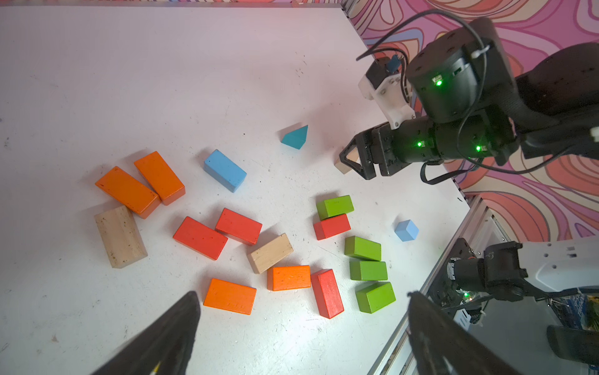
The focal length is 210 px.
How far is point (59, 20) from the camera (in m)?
0.309
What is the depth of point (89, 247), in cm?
24.2
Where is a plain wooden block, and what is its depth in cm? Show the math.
Pixel: (115, 222)
Endpoints: (110, 210), (130, 263)
Size in pixels = √((130 - 110)² + (263 - 210)²) = 57 px
True size ≈ 6.1 cm
Depth = focal length × true size / size in pixels = 210 × 6.1 / 57 = 22.5 cm
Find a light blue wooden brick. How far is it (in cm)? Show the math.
Pixel: (221, 168)
Endpoints: (216, 180), (231, 161)
Size in pixels = √((231 - 216)² + (180 - 161)²) = 24 px
True size ≈ 3.5 cm
Depth = focal length × true size / size in pixels = 210 × 3.5 / 24 = 30.6 cm
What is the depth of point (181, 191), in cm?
28.2
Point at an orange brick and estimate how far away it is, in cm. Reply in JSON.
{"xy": [119, 185], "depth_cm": 25.0}
